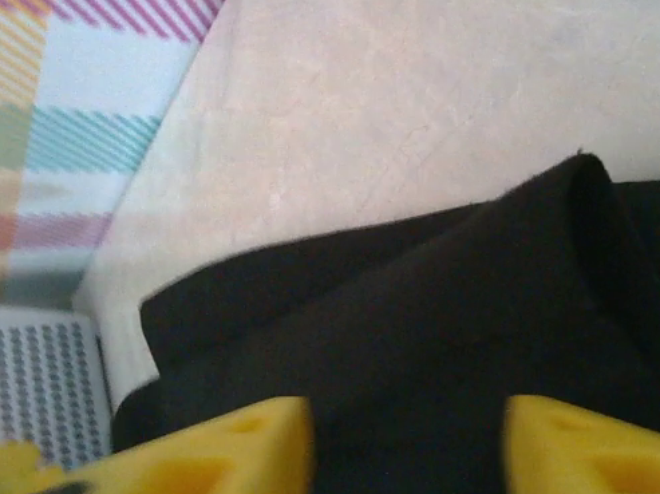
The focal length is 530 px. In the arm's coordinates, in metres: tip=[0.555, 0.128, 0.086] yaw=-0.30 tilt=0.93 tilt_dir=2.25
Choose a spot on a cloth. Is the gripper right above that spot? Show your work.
Cloth: pixel (554, 288)
Going straight down, the gripper lands at: (561, 372)
Gap right in the image: about -0.001 m
Gap up in the image: about 0.020 m
Image right, in the arm's axes = (cos(yaw), sin(yaw)) = (cos(-0.30), sin(-0.30)) = (0.955, -0.296)
Image up, in the arm's axes = (-sin(yaw), cos(yaw)) = (0.296, 0.955)
Move = gap right * image right + gap up * image up = -0.001 * (0.955, -0.296) + 0.020 * (0.296, 0.955) = (0.005, 0.019) m
Goal = tip + move = (0.555, 0.128) + (0.005, 0.019) = (0.560, 0.147) m
Length of the move = sqrt(0.005^2 + 0.019^2) = 0.01965 m
Lined up (within 0.02 m)? 0.01965 < 0.02, so yes
